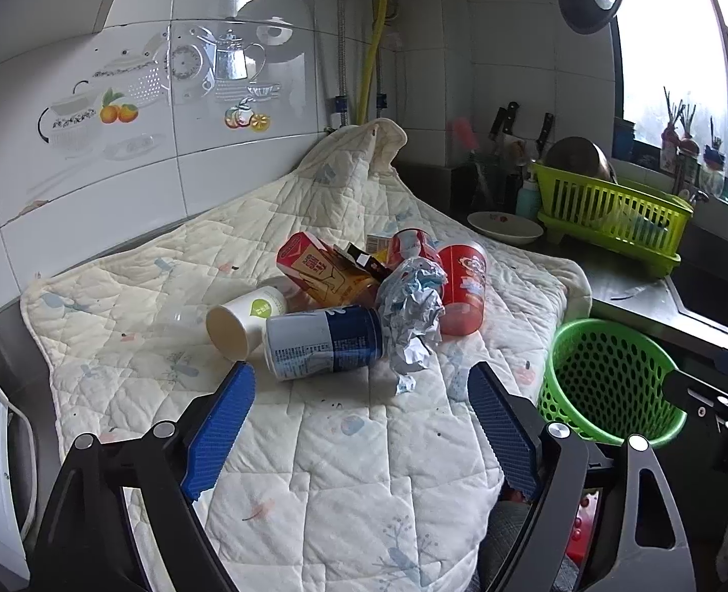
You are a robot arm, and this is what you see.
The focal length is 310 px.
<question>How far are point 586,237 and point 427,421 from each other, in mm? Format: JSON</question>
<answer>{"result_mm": 602}</answer>
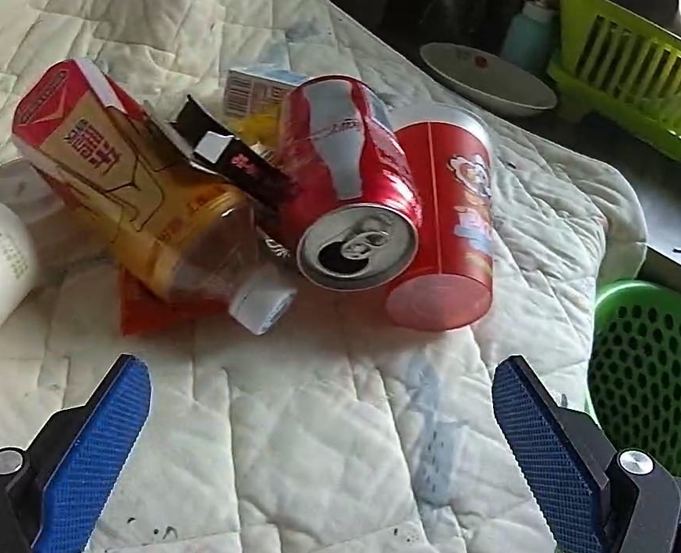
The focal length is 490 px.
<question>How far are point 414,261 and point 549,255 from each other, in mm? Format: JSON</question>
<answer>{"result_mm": 162}</answer>
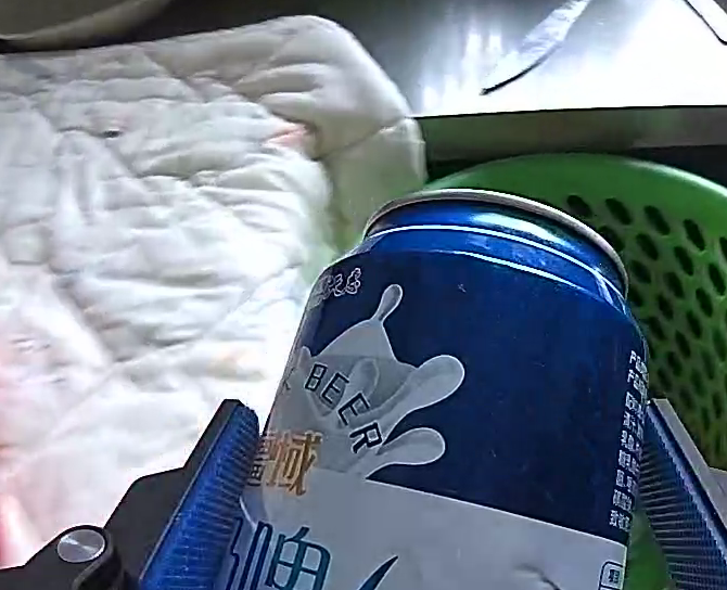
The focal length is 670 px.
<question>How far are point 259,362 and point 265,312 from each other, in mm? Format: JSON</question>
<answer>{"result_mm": 22}</answer>
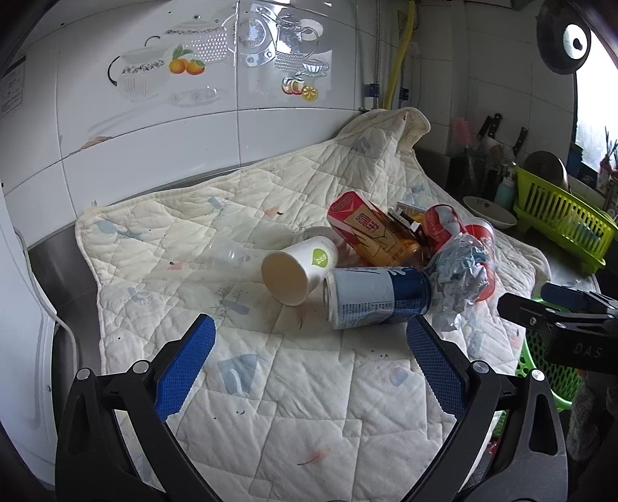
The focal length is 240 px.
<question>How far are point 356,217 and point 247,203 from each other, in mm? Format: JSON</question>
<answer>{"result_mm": 216}</answer>
